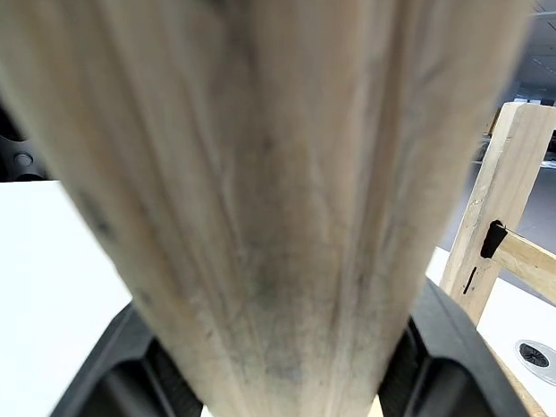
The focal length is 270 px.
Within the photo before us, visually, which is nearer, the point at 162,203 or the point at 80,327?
the point at 162,203

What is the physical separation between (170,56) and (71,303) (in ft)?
1.076

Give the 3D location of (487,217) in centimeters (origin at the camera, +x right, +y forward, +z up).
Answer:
(16.5, 21.2, -0.8)

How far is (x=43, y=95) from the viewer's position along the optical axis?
0.038 m

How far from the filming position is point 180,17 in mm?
36

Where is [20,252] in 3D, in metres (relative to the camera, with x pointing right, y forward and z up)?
(-0.327, 0.344, -0.056)

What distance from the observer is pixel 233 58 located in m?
0.038

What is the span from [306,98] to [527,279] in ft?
0.803

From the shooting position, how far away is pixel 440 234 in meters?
0.050

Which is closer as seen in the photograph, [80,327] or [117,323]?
[117,323]

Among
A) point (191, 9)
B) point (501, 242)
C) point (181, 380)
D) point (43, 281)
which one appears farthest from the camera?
point (43, 281)

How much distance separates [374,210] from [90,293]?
1.116 ft

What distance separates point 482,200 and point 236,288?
22.8cm

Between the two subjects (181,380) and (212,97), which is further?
(181,380)

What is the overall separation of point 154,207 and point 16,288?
0.363 m

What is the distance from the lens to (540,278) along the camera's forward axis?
18.5 cm

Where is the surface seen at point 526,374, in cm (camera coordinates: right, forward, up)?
(23.3, 23.9, -15.6)

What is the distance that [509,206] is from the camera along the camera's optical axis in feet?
0.696

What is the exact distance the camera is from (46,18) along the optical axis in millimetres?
36

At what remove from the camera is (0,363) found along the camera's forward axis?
0.208 metres

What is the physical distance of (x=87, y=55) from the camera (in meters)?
0.037

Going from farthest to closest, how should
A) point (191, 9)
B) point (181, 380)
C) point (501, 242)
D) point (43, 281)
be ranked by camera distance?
1. point (43, 281)
2. point (501, 242)
3. point (181, 380)
4. point (191, 9)
